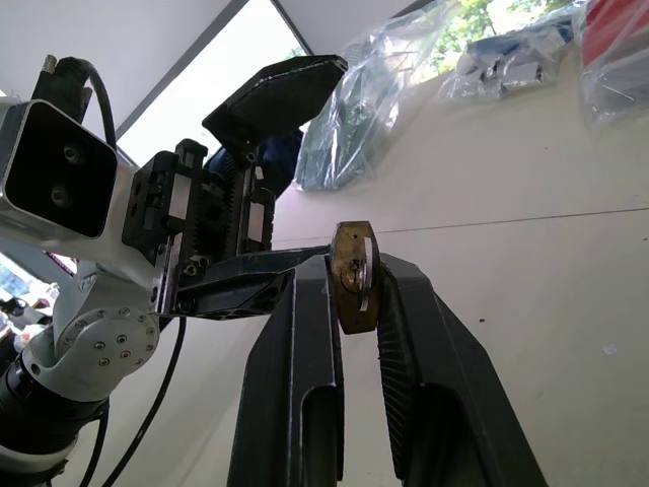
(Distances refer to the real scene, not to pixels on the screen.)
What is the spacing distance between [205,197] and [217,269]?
0.117 ft

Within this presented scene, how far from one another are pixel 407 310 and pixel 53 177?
0.134 m

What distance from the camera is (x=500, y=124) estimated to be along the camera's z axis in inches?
15.51

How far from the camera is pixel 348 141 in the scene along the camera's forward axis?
54.0 cm

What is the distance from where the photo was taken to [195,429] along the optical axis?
1.194 feet

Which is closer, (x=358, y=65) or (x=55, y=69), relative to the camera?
(x=55, y=69)

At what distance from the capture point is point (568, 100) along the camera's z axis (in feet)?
1.123

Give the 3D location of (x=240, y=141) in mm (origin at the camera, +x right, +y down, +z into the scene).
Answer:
(-33, -43, 168)

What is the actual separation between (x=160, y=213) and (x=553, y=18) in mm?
491

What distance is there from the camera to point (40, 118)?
0.137 m

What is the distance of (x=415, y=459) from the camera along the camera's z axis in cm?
6.7

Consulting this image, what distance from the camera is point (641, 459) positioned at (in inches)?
5.81

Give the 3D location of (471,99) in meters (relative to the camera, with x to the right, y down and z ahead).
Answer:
(0.176, -0.166, 0.459)

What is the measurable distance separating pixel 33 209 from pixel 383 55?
533 mm

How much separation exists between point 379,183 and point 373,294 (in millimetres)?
409

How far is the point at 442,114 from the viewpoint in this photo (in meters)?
0.491

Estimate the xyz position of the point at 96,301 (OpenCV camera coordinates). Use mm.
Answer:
(-116, 30, 208)

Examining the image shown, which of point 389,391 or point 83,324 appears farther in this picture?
point 83,324

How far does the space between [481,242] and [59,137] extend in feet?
0.863

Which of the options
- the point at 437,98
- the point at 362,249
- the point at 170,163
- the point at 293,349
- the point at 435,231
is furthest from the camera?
the point at 437,98

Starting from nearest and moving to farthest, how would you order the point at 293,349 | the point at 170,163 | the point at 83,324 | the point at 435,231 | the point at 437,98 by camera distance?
the point at 293,349 → the point at 170,163 → the point at 83,324 → the point at 435,231 → the point at 437,98

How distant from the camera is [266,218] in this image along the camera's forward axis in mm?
178

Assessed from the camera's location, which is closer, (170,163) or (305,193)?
(170,163)
